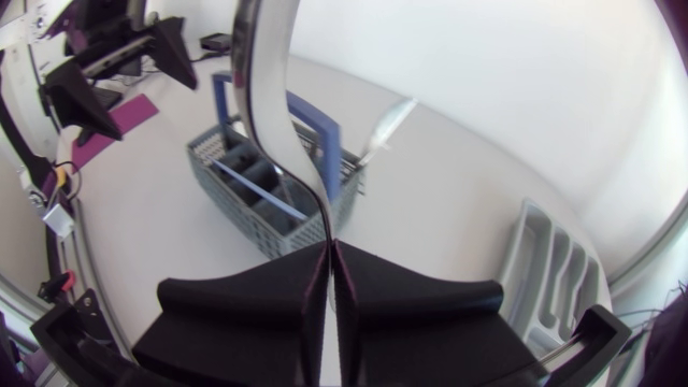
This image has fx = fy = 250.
**Which sits closer to the camera, the surface at (464, 109) or the surface at (485, 252), in this frame?**
The surface at (485, 252).

**Which sits closer to the camera, the surface at (370, 261) or the surface at (423, 91), in this frame?**
The surface at (370, 261).

**Guess how far the surface at (413, 263) is from the lens.**
Approximately 345 mm.

**Estimate how far from the lens the surface at (141, 259) is.**
Approximately 295 mm.

